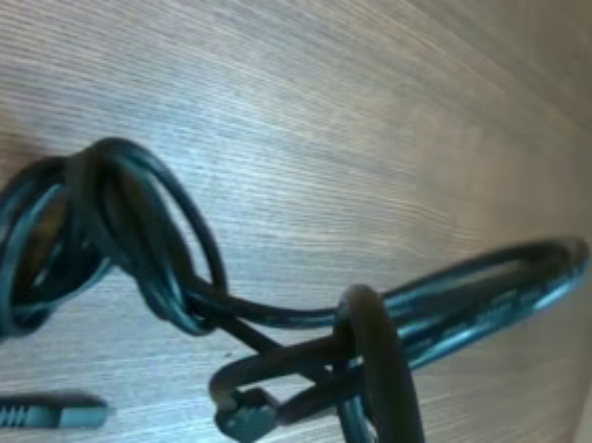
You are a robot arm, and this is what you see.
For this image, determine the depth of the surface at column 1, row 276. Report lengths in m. 0.259
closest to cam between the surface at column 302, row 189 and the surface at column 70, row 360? surface at column 70, row 360
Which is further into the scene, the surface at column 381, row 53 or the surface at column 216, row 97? surface at column 381, row 53
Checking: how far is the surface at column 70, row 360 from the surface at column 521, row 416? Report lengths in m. 0.538
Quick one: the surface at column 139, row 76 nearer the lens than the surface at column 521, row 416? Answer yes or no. yes
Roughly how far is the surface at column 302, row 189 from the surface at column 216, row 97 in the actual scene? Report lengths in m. 0.076
